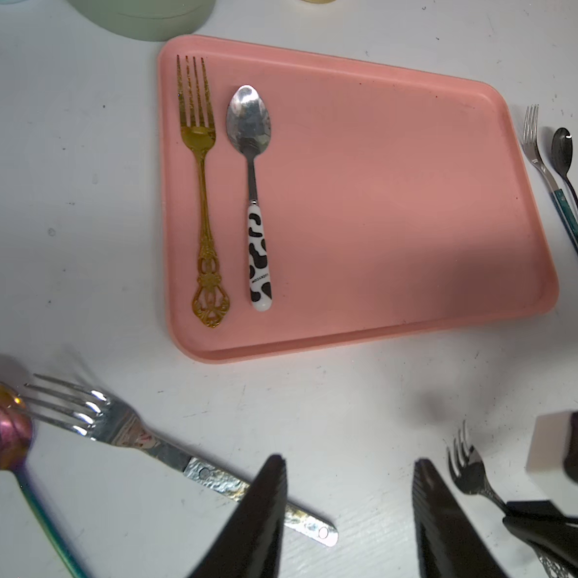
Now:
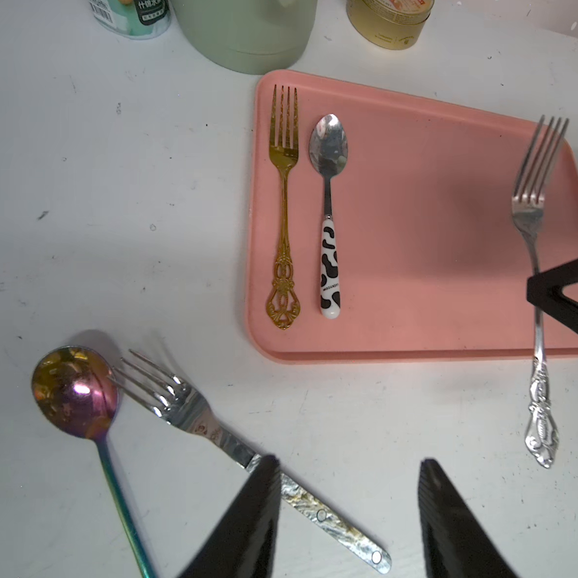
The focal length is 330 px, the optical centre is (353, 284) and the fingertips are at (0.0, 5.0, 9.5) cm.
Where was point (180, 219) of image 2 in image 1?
[82, 219]
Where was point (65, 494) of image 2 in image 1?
out of view
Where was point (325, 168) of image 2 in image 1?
[246, 147]
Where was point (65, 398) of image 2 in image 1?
out of view
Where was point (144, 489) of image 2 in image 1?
[74, 509]
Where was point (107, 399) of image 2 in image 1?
[18, 427]
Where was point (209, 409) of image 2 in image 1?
[139, 419]
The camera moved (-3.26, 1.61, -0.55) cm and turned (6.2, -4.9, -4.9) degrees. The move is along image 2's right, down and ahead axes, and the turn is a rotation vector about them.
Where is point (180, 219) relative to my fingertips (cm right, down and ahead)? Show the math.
In image 1: (82, 219)
Lens distortion: small
With the camera's turn undone = (82, 219) rotated by (-6.2, 4.9, 4.9) degrees = (135, 238)
Disparity in x = 135 - 180 = -45 px
Pixels from centre = 135 - 353 = -218 px
Depth = (focal length × move right - pixels from centre × move ahead) / disparity = (330 × (-3.26) - (-218) × (-0.55)) / (-45) = (-1075.8 - 119.9) / (-45) = -1195.7 / (-45) = 26.6 cm
Right of the camera ≈ -13.9 cm
Down from the camera ≈ -4.9 cm
Offset = (right, down, depth) - fingertips = (-13.9, -4.9, 26.6) - (0.0, 5.0, 9.5) = (-13.9, -9.9, 17.1) cm
Between the fingers? no
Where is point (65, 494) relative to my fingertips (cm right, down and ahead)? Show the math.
In image 1: out of view, so can't triangulate
Depth ≈ 19.3 cm
Right of the camera ≈ -16.8 cm
Down from the camera ≈ 11.6 cm
Offset = (right, down, depth) - fingertips = (-16.8, 11.6, 19.3) - (0.0, 5.0, 9.5) = (-16.8, 6.6, 9.8) cm
Between the fingers? no
